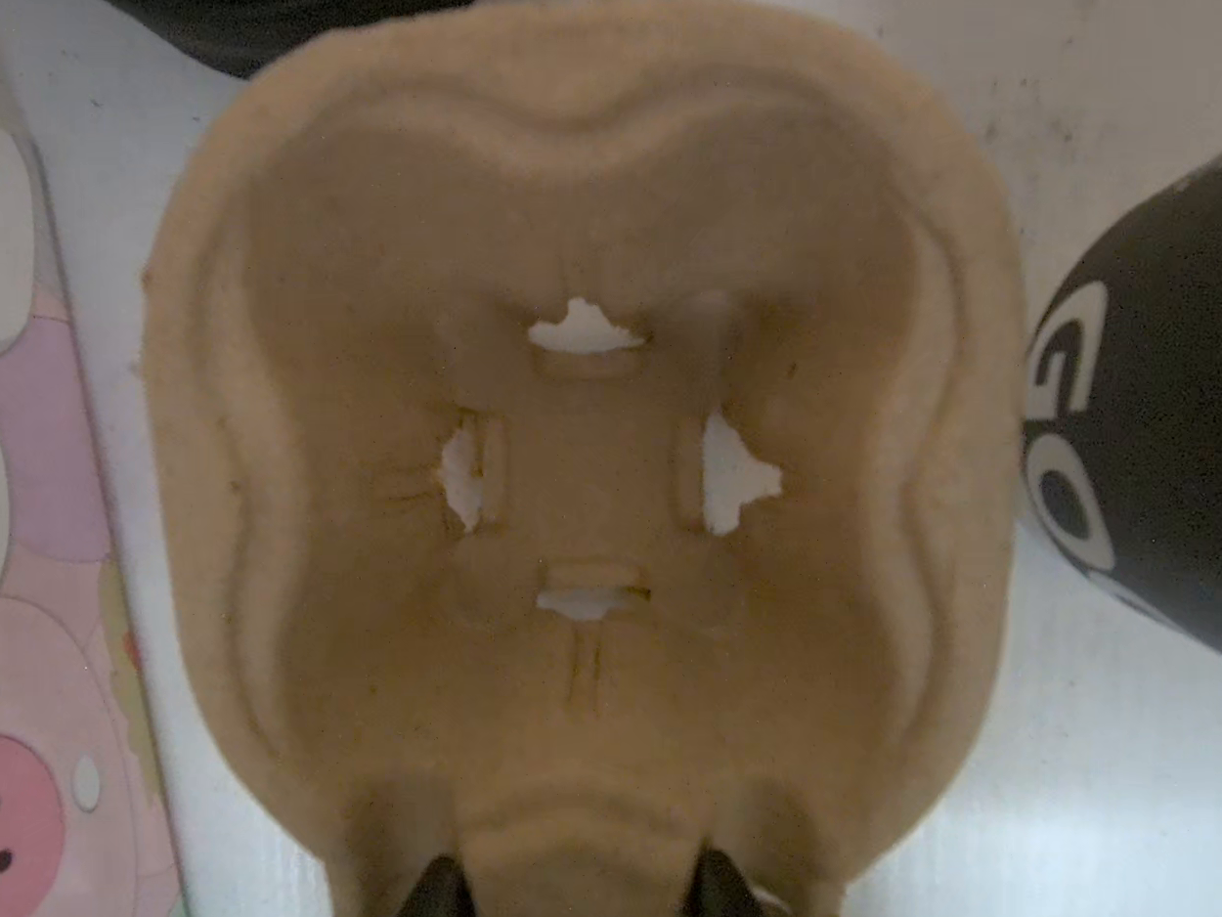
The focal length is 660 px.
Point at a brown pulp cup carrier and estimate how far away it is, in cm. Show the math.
Position in the image: (684, 158)
Edges: (169, 553), (1008, 555)
Span in pixels = sqrt((1008 - 169)**2 + (555 - 553)**2) = 839 px
Physical span ~ 10.3 cm
Depth = focal length * physical span / span in pixels = 660 * 10.3 / 839 = 8.1 cm
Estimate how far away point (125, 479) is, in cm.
13.0
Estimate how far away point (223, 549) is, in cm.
8.4
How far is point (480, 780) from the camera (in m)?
0.092
